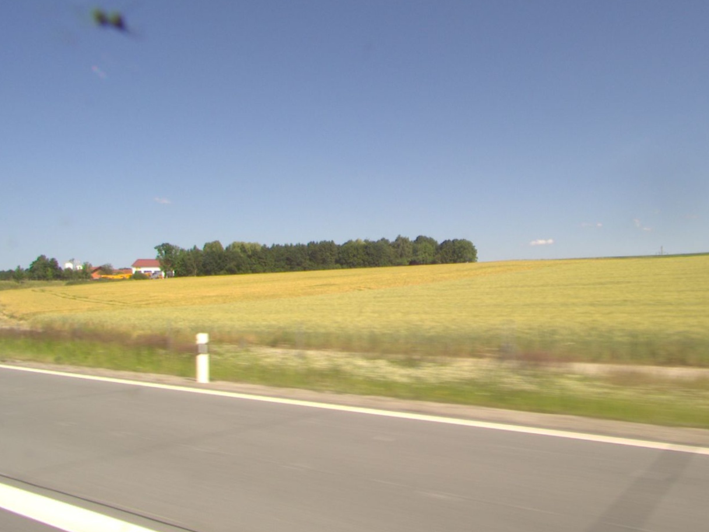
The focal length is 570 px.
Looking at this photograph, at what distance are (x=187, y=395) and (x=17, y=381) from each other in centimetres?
505

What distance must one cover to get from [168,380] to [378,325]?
58.1ft

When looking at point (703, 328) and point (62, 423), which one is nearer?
point (62, 423)

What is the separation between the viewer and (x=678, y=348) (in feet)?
65.9

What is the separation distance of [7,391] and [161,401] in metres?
3.73

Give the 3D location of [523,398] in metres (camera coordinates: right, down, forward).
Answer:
(2.97, 2.23, 9.66)

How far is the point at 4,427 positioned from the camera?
7.97 metres

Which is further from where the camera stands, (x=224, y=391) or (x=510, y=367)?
(x=224, y=391)

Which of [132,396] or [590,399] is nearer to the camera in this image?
[590,399]

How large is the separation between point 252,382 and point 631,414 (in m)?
8.03

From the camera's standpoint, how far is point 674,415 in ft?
27.5

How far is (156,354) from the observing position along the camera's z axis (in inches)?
702

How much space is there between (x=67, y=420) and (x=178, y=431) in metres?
2.02

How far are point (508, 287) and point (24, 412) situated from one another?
62.4m

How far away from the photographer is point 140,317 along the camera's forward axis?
47.1 metres

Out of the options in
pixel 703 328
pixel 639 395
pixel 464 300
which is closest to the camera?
pixel 639 395

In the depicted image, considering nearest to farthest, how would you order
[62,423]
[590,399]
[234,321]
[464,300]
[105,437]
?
1. [105,437]
2. [62,423]
3. [590,399]
4. [234,321]
5. [464,300]

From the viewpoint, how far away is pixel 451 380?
36.2 feet

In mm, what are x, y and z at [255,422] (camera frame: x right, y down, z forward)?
(-1334, 2054, 7859)

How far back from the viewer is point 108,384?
41.4ft

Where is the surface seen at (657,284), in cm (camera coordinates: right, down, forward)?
(2981, 164, 5334)

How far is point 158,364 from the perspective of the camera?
16.5 m

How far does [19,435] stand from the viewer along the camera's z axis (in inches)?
294
